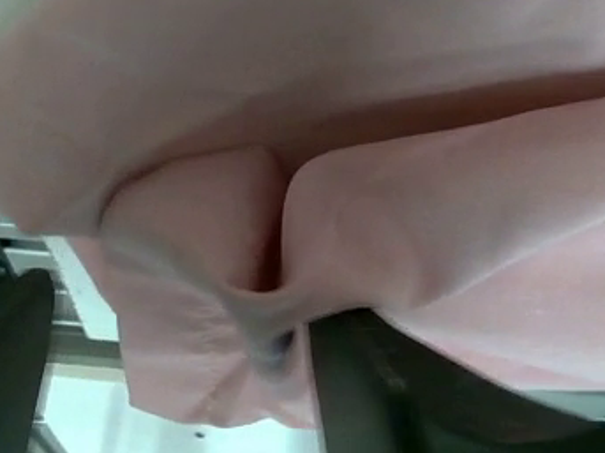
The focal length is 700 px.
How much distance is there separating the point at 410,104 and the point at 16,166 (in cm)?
7.8

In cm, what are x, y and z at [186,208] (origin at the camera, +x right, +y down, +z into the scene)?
(-2.3, -0.3, 13.2)

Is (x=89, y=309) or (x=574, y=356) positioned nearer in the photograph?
(x=574, y=356)

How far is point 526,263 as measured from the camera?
0.148 meters

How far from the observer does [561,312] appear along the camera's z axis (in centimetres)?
15.9

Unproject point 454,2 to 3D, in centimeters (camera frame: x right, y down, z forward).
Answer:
(2.5, -3.7, 11.6)

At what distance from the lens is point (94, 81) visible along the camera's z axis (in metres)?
0.124

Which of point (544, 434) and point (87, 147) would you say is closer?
point (544, 434)

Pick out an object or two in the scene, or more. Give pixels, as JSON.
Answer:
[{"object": "bunched leg hem", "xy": [216, 311]}]

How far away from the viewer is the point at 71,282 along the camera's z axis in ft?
0.740

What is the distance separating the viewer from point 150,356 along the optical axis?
0.553 feet

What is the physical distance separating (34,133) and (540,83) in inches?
3.72

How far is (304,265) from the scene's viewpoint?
0.130 m

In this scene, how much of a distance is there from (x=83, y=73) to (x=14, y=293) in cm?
4.3

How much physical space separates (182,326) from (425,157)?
0.225 ft

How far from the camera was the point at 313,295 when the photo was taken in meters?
0.127

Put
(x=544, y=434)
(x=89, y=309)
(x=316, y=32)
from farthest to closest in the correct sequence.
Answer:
(x=89, y=309)
(x=316, y=32)
(x=544, y=434)

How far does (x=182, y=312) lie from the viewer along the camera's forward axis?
0.155 meters
